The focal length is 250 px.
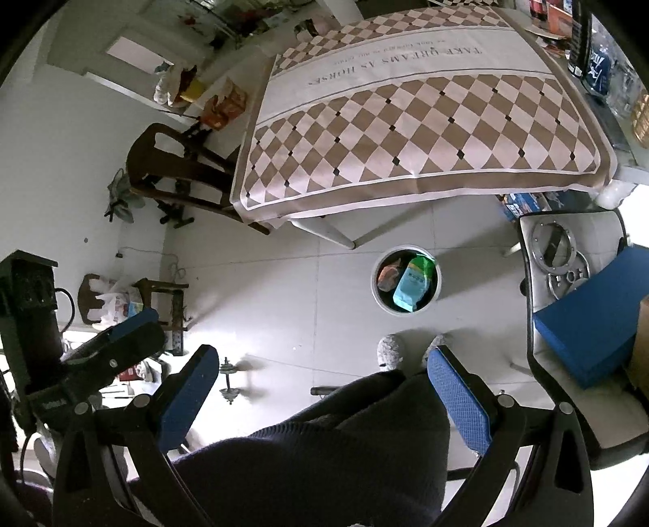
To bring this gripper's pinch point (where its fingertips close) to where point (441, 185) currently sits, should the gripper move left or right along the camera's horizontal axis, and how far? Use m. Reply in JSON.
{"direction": "right", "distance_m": 0.218}

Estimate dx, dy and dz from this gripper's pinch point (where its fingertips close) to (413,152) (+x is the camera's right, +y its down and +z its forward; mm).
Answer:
(168, -282, 294)

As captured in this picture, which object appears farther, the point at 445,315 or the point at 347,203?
the point at 445,315

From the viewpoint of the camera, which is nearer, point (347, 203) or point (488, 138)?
point (488, 138)

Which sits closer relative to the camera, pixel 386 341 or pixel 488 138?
pixel 488 138

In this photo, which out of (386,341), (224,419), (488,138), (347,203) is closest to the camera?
(488,138)

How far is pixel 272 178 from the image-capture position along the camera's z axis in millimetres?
582

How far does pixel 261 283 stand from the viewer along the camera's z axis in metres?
1.518

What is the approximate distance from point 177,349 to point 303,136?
2.230 metres

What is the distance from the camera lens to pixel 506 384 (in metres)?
0.810

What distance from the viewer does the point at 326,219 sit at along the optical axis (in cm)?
134.7

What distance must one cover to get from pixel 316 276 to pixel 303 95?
0.908m

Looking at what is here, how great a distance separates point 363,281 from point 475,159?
86.9 cm

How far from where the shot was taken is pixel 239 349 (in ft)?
5.140

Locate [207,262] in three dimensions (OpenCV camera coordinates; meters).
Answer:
(-0.946, -0.127, 1.857)

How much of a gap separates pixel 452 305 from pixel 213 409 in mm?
1827

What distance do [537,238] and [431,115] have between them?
436mm

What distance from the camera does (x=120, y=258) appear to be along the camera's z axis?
1894 mm

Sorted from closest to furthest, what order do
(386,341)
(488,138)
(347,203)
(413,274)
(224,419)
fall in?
(488,138) < (347,203) < (413,274) < (386,341) < (224,419)

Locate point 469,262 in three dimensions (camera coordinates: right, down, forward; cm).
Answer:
(62.6, -7.1, 96.8)

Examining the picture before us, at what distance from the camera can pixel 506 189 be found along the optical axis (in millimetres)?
377

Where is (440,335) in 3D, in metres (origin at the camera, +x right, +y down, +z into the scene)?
(0.491, 0.241, 0.978)

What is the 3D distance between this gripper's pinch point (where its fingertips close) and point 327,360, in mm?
1174

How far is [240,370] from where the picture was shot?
1.544m

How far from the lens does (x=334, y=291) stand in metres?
1.268

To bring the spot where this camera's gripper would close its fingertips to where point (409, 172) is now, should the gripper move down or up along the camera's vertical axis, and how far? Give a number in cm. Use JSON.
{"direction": "up", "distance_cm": 23.7}

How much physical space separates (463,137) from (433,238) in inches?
28.45
